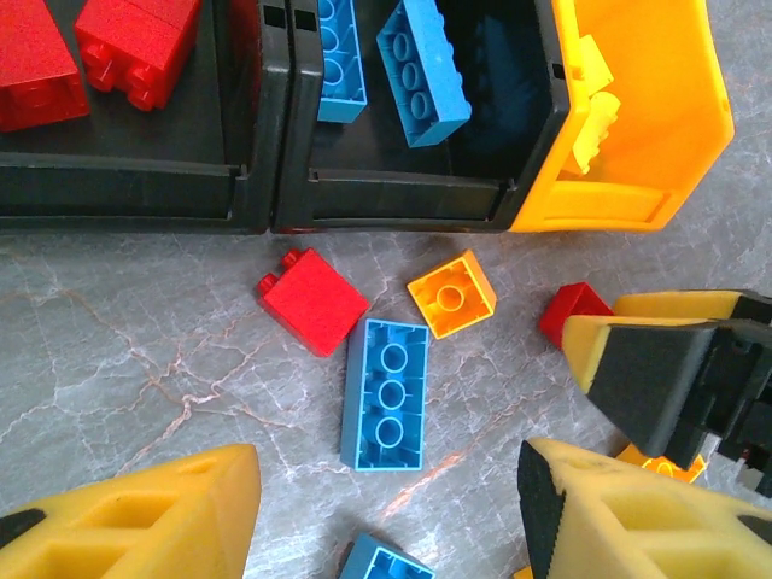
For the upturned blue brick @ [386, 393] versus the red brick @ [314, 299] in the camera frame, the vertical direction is down.
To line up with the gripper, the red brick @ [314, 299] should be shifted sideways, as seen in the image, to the right.
